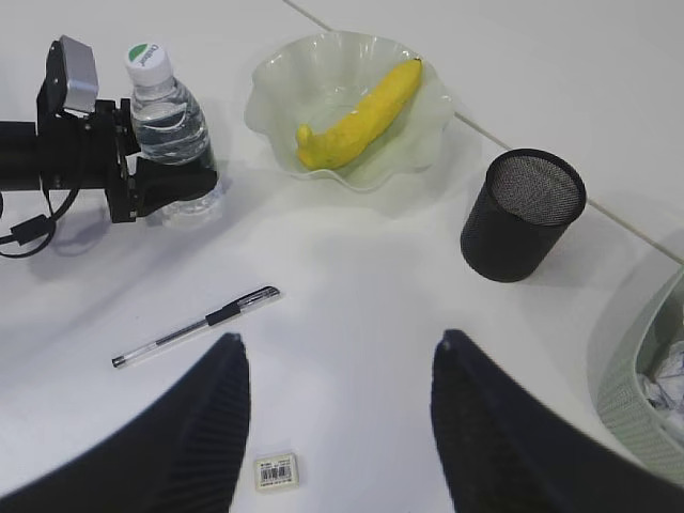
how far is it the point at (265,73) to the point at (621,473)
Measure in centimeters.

It comes to 57.0 centimeters.

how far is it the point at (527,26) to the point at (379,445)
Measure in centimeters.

It comes to 58.5 centimeters.

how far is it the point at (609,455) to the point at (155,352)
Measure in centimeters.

It comes to 44.5 centimeters.

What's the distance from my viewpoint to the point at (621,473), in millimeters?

Roughly 67 millimeters from the viewpoint.

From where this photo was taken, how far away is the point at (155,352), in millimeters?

Estimated at 462 millimeters.

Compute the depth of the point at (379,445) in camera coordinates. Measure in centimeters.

The depth is 42.7 centimeters.

